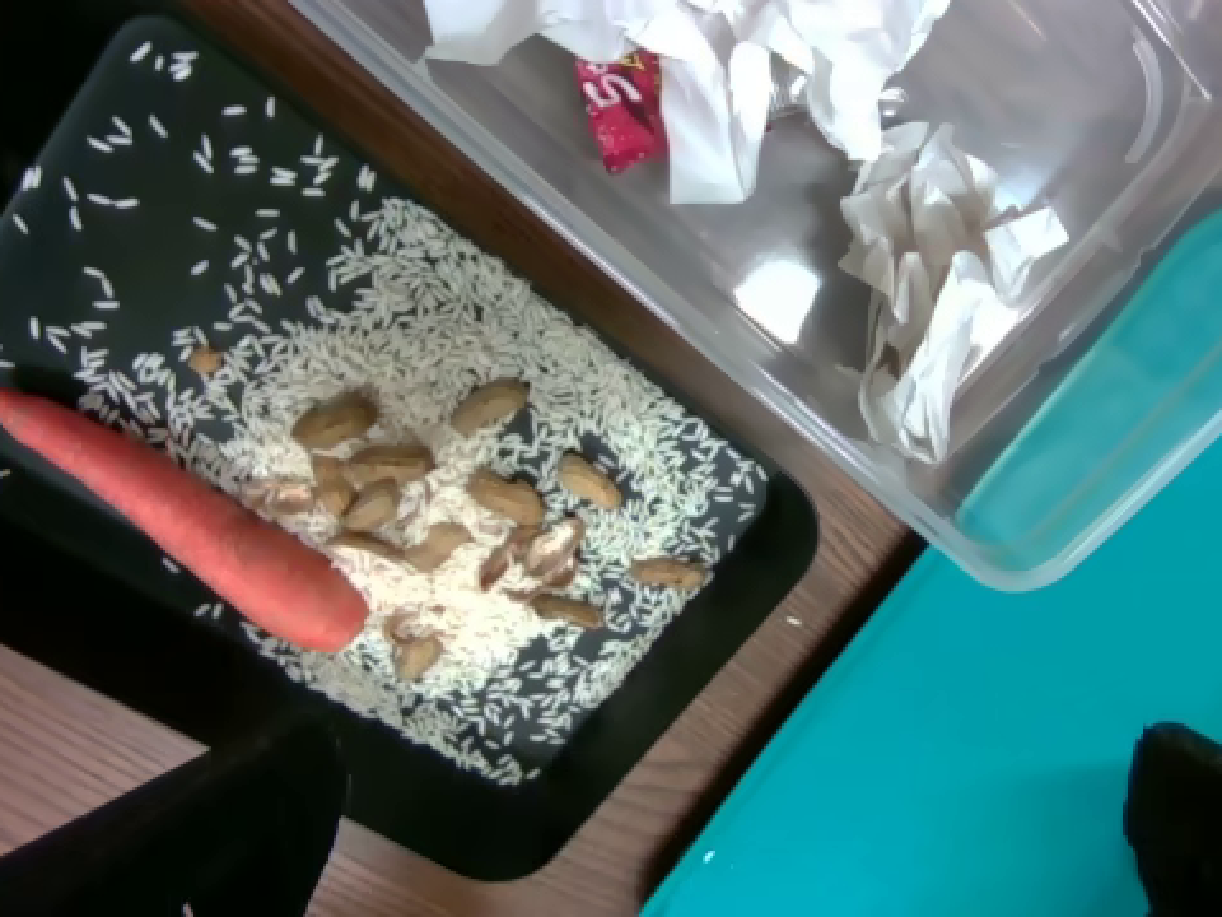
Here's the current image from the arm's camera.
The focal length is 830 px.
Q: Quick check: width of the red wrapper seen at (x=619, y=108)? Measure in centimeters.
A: 2.0 cm
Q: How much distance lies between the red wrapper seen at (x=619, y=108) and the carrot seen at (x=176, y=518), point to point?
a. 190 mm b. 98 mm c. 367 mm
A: a.
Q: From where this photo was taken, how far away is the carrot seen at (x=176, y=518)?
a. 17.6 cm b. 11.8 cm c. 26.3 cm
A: c.
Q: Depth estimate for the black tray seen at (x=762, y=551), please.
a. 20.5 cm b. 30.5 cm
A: b.
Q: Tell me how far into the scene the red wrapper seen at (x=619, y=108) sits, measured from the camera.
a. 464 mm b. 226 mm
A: b.
